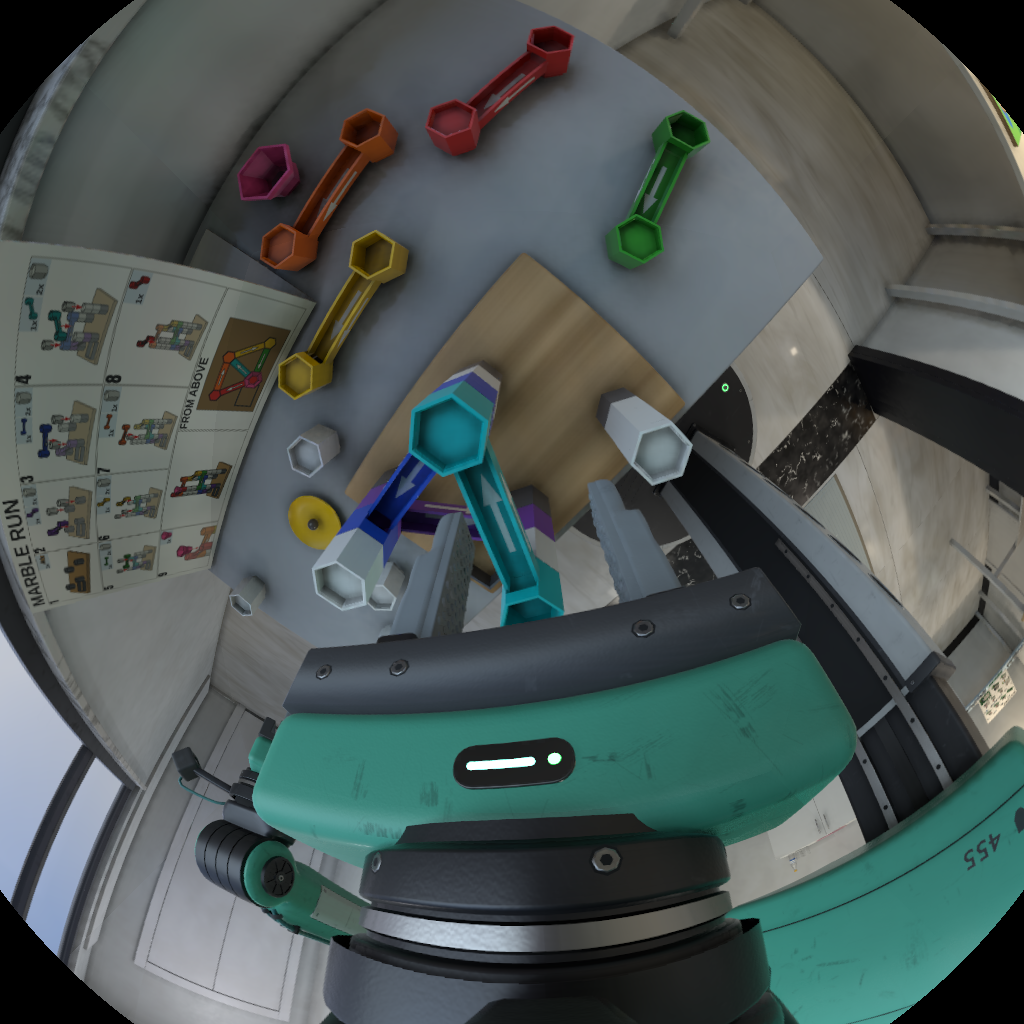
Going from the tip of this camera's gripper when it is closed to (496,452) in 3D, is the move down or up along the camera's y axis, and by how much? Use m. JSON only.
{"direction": "up", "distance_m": 0.057}

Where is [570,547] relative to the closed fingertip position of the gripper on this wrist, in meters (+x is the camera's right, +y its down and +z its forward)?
(0.190, 0.117, 1.113)

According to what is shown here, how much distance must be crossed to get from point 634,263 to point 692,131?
0.521ft

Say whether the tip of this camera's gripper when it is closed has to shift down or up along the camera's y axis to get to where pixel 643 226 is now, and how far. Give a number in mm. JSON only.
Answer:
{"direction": "up", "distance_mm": 229}

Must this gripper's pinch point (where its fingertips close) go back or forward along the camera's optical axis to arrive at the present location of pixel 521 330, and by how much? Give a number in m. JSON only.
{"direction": "forward", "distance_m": 0.133}

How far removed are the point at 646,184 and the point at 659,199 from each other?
0.072 ft

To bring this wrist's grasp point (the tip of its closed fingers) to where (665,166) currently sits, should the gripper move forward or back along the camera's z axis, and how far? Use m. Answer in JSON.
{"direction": "forward", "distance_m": 0.052}

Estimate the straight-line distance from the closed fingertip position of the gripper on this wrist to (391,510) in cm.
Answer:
15.5

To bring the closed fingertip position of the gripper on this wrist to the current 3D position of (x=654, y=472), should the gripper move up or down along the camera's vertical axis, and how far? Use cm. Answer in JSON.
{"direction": "up", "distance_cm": 2.8}

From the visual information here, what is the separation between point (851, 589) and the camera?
0.318m

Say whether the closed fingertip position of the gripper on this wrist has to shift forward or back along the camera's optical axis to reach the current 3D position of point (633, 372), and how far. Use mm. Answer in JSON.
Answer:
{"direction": "forward", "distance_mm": 147}

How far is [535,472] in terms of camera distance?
0.359m

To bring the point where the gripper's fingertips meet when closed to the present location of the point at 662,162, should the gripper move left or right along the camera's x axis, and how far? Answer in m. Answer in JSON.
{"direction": "right", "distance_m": 0.123}

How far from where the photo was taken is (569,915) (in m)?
0.025

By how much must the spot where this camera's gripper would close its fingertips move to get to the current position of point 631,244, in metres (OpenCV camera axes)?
(0.087, -0.213, 0.077)

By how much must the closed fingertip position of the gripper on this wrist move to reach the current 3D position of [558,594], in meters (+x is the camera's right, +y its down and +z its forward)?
(0.022, 0.051, 0.076)

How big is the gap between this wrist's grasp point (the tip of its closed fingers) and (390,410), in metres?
0.246

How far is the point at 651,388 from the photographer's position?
31.7 centimetres

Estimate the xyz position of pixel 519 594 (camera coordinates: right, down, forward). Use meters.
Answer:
(0.005, 0.050, 0.231)
